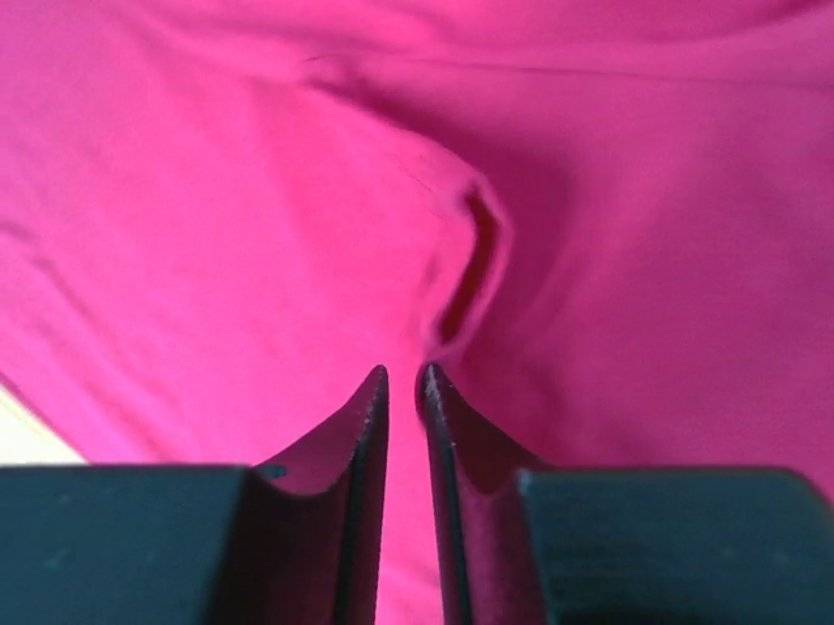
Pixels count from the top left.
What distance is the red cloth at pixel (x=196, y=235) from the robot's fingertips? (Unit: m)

Roughly 0.107 m.

